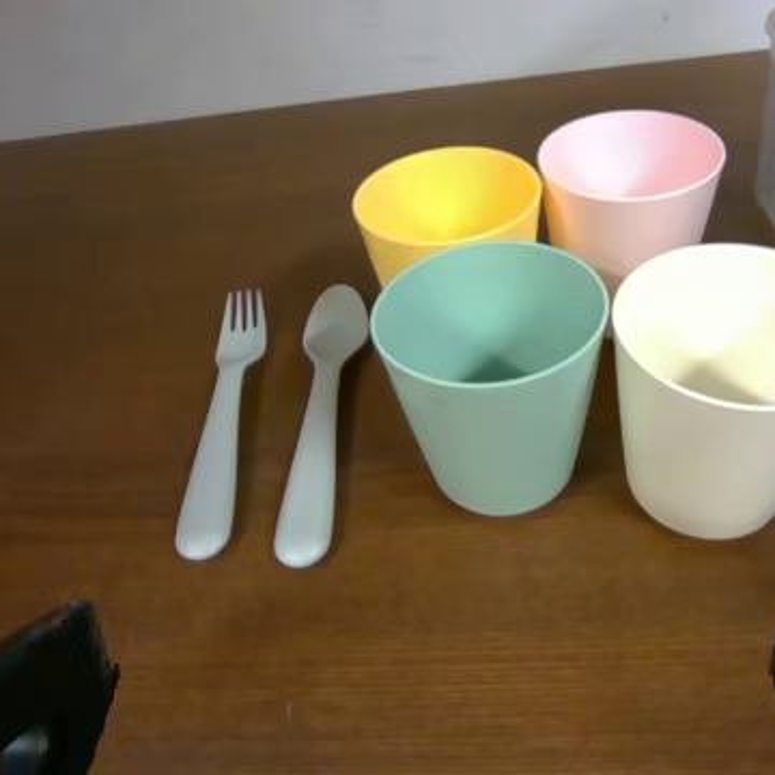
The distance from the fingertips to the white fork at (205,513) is 215 mm.
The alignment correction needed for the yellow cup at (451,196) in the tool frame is 0 mm right and 11 mm up.
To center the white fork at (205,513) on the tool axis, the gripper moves 100 mm left and 99 mm down.
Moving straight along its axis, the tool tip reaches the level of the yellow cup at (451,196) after 255 mm.
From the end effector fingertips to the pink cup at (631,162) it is 278 mm.
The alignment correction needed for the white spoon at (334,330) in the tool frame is 59 mm left and 57 mm down.
